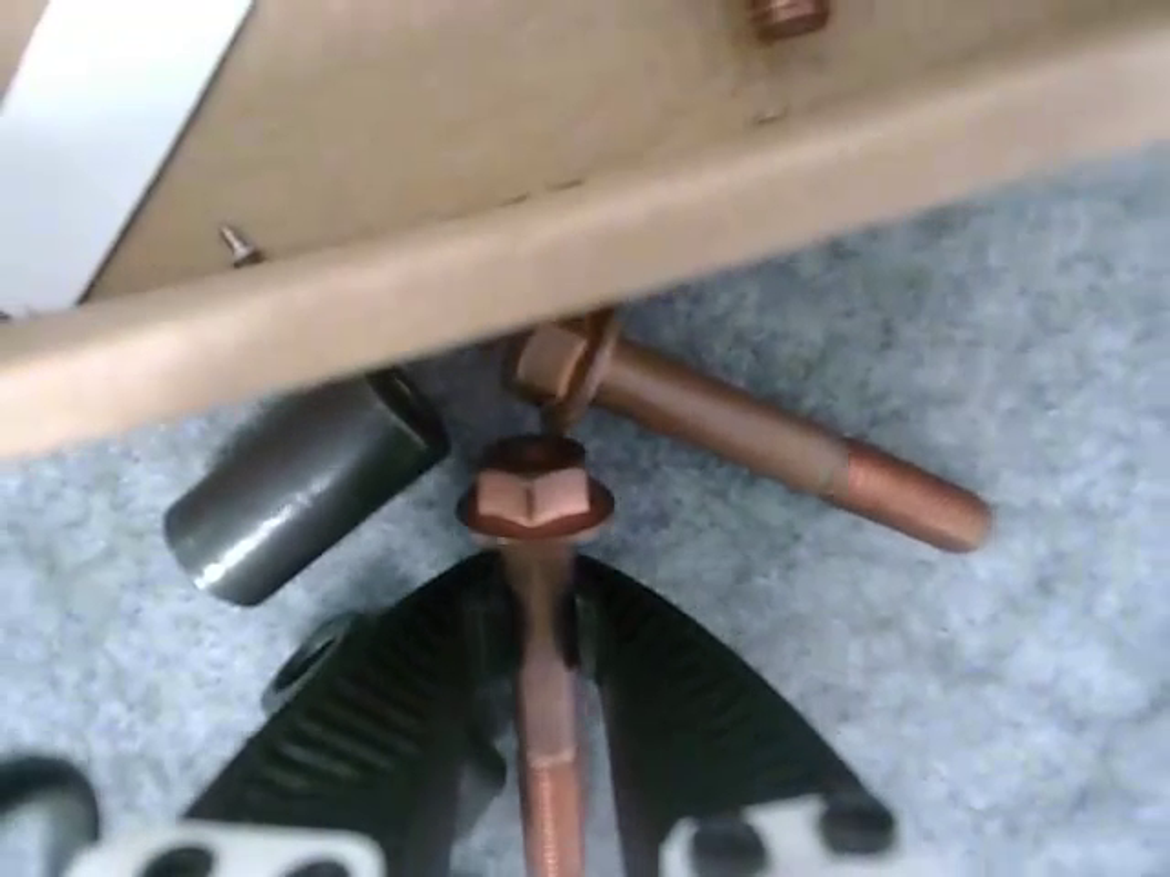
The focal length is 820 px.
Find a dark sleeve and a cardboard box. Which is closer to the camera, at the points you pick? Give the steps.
Dark sleeve: at (302, 483), depth ≈ 10.2 cm
Cardboard box: at (551, 256), depth ≈ 4.5 cm
Compare the depths: 4.5 < 10.2
Closer to the camera: cardboard box
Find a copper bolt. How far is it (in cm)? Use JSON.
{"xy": [543, 702], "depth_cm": 11.5}
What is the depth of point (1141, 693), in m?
0.14
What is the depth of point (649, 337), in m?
0.12
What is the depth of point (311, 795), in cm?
8.1
